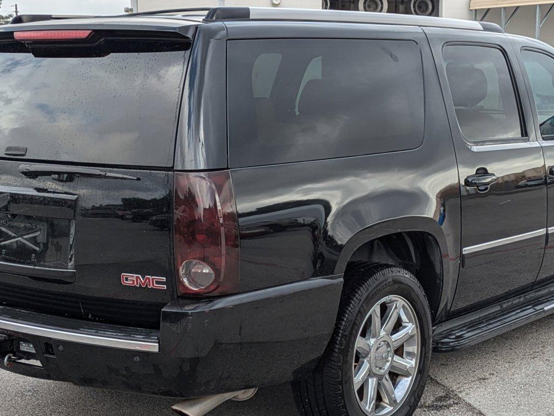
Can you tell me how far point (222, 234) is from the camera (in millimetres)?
3206

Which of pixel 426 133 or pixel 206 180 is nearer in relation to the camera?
pixel 206 180

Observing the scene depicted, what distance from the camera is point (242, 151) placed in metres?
3.33

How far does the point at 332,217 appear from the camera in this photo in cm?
356

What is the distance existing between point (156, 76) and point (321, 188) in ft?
2.45

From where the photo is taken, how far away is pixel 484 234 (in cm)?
441

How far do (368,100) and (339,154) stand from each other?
0.38 m

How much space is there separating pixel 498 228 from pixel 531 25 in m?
23.2

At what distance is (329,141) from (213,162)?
620mm

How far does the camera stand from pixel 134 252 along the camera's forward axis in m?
3.28

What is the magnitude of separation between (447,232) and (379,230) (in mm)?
522

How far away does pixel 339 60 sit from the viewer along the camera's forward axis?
12.7 ft

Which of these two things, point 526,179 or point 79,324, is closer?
point 79,324

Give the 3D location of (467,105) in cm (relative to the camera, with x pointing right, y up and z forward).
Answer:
(93, 49, 447)

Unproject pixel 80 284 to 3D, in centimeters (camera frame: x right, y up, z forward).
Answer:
(-72, -28, 340)

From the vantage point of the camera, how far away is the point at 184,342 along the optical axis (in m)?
3.19

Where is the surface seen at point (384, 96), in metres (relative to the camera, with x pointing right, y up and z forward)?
(0.47, 0.48, 4.01)

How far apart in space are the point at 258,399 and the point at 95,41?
75.5 inches

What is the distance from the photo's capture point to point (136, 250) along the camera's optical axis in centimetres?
328

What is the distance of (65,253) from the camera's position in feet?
11.2
